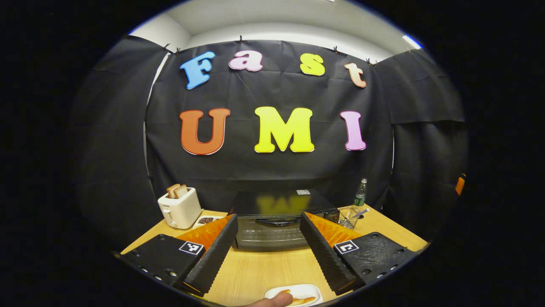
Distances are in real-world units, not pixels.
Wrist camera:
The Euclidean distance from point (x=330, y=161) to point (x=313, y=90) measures 51.6 centimeters.
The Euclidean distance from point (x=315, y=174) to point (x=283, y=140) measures 28.2 centimeters.
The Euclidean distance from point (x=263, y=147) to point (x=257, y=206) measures 41.0 centimeters.
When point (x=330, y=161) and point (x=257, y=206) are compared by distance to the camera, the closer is point (x=257, y=206).
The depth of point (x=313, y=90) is 76.8 centimeters.
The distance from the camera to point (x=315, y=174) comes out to 73.3 centimeters.
